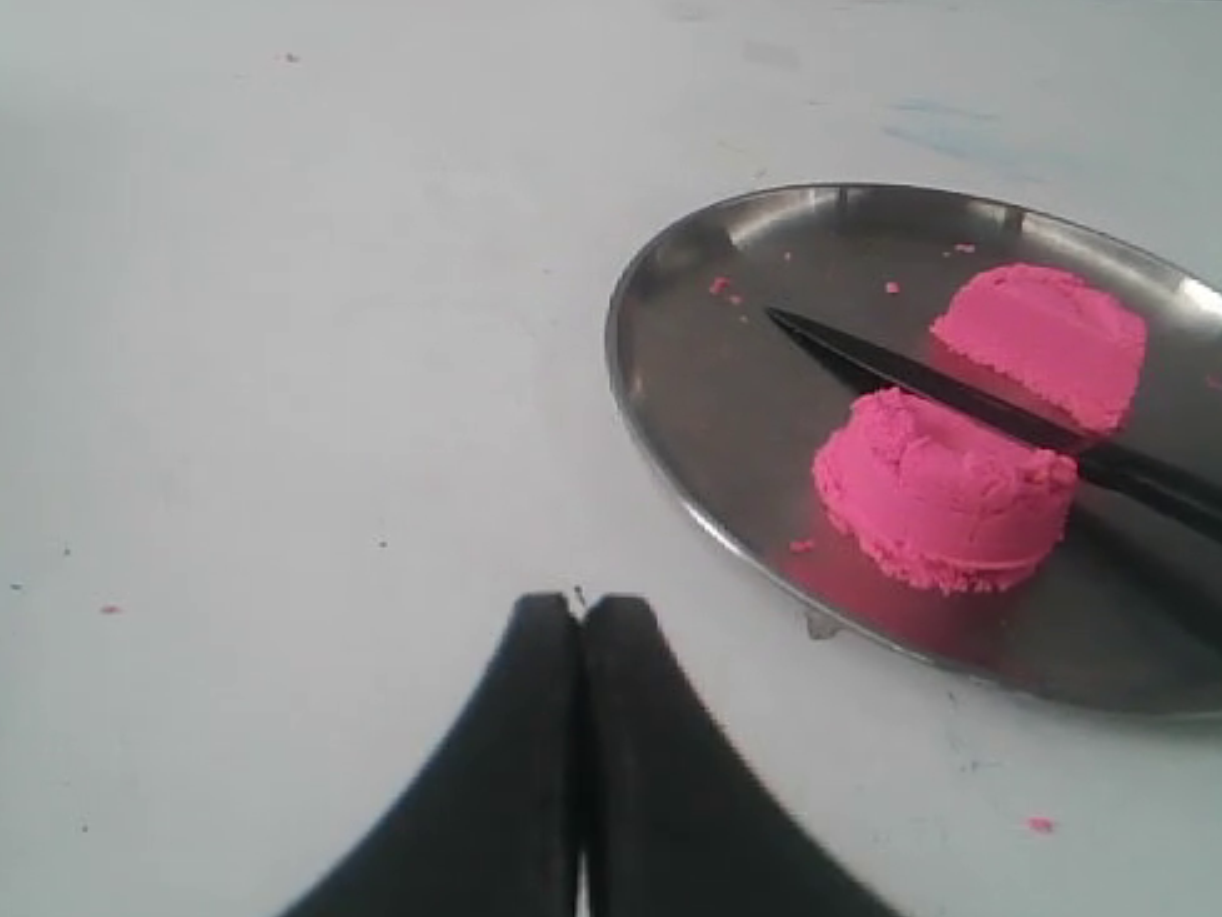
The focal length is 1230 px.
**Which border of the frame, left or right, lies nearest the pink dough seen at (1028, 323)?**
right

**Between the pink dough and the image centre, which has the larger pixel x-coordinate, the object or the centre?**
the object

